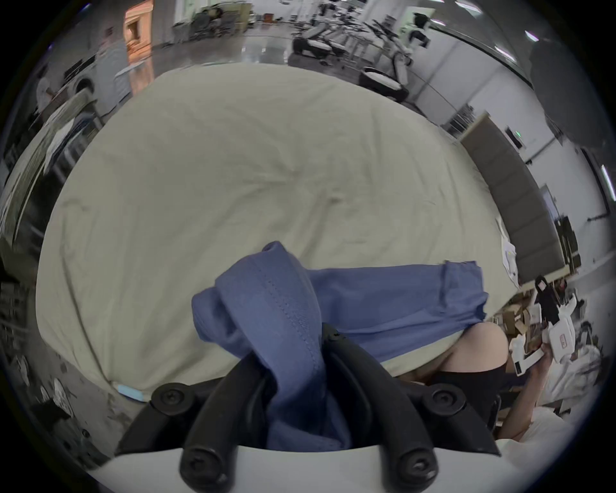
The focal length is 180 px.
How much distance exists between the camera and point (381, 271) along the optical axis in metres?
0.286

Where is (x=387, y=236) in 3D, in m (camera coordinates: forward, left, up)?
(0.334, -0.153, 0.022)

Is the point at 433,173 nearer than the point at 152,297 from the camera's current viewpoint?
No

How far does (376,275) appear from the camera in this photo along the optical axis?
270 mm

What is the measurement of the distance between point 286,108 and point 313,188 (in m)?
0.312

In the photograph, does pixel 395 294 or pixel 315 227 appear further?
pixel 315 227

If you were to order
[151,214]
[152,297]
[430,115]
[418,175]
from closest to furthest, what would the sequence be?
[152,297], [151,214], [418,175], [430,115]

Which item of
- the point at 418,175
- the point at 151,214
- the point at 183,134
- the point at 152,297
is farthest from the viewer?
the point at 418,175

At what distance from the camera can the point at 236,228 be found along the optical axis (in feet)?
0.874

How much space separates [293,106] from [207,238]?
0.463m

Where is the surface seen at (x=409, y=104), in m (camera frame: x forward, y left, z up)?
(2.285, -1.822, 2.580)

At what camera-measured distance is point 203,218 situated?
258mm

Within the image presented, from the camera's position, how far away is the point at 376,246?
31.9cm

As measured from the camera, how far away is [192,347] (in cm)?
19.1

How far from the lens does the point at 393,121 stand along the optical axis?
59.0cm

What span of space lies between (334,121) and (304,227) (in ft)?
1.236

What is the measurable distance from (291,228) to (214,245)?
12.4 centimetres

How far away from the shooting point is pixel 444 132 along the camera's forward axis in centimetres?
84.7

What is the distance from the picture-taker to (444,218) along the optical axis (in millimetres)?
423

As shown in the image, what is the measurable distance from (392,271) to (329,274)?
118 mm

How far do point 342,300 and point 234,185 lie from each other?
10.08 inches

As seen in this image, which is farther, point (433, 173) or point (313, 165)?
point (433, 173)

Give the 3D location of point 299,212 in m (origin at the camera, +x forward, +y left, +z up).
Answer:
(0.302, 0.014, 0.058)
